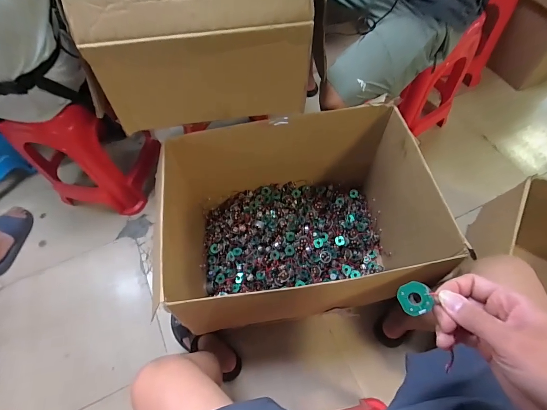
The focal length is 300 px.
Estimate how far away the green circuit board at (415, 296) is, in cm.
29.9
